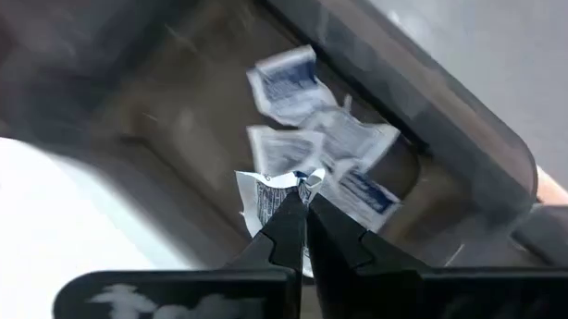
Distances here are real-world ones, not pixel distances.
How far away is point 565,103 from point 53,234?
37.0cm

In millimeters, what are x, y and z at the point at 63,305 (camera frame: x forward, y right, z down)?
(33, -25, 17)

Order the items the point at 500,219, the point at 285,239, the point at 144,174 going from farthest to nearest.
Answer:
the point at 144,174, the point at 500,219, the point at 285,239

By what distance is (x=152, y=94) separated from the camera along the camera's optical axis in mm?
204

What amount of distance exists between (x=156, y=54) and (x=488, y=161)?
219 mm

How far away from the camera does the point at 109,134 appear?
0.204 metres

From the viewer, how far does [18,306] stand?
0.211m

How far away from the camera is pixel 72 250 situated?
0.683 feet

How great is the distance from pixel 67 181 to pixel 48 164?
18 mm

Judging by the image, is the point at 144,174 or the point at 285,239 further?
the point at 144,174

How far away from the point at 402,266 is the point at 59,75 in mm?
248

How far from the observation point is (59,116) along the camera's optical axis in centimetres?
20.4

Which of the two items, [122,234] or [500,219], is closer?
[500,219]

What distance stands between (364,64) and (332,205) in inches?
4.71

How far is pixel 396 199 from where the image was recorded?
205 millimetres

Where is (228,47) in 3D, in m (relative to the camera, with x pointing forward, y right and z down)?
(0.204, -0.037, -0.076)

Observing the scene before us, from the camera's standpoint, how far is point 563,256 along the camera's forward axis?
153 mm

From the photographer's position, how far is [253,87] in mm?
198

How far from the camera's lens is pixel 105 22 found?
0.208m

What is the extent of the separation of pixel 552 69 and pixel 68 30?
0.339 metres

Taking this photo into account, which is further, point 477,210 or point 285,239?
point 477,210

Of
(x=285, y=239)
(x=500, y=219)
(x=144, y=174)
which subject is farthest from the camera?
(x=144, y=174)

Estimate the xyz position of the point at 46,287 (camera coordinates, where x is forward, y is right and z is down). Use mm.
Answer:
(209, -169, 91)
